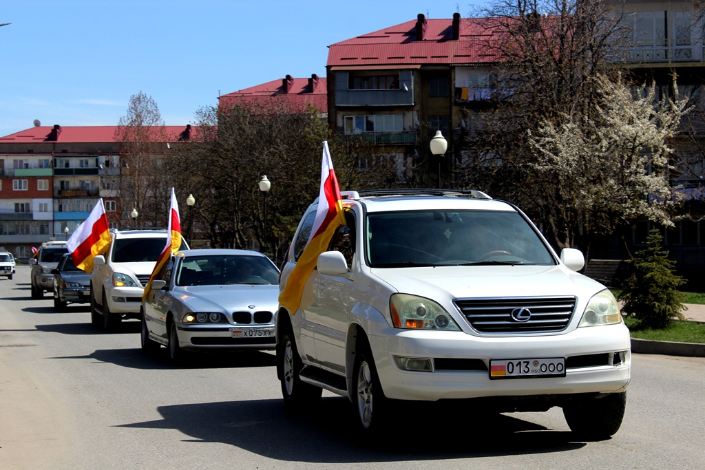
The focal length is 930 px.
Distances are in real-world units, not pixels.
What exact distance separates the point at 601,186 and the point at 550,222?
2319 millimetres

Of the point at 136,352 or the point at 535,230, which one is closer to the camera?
the point at 535,230

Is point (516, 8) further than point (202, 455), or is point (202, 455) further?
point (516, 8)

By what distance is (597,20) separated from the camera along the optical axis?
3259 cm

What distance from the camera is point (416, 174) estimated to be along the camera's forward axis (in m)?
58.8

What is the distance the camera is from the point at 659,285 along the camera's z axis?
1619cm

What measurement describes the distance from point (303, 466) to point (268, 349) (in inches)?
244

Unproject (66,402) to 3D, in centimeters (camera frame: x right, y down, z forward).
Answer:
(-307, 180, 998)

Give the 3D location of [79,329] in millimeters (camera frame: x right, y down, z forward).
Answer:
(-5918, 2045, 20188)

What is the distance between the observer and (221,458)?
6852 millimetres

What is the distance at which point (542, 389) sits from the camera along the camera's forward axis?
6.38 meters

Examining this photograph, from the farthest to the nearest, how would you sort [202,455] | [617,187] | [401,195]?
[617,187]
[401,195]
[202,455]

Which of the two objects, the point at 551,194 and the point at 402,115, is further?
the point at 402,115

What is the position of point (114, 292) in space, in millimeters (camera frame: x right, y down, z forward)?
(-4713, 1146, 18453)

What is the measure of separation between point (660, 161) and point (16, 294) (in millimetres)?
26534

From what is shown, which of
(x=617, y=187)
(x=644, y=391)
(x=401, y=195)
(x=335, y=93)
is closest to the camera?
(x=401, y=195)

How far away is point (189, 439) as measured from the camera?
770 centimetres

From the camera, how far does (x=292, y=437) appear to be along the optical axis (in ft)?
25.2

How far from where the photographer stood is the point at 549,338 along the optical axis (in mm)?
6410

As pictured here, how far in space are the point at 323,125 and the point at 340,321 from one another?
132 feet

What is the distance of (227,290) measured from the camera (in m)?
13.4

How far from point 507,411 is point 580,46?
1098 inches

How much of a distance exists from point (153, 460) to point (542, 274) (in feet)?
10.5
